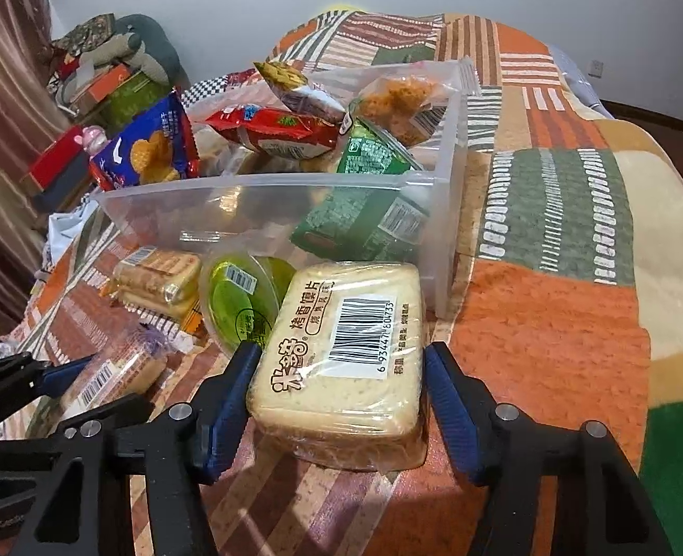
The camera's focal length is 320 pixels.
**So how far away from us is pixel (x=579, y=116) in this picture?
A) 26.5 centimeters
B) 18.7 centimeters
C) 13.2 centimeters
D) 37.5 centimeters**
A)

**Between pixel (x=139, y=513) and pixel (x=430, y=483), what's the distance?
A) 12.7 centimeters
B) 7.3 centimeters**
A)

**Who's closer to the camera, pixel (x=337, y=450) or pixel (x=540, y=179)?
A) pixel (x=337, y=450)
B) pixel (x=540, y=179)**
A)

